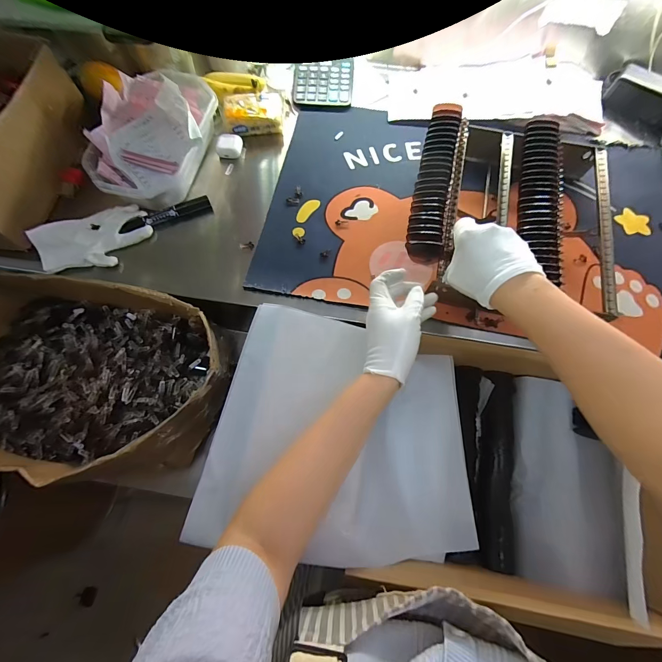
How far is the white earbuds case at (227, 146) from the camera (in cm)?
59.4
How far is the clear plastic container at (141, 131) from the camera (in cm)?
54.3
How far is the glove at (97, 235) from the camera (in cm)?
51.9
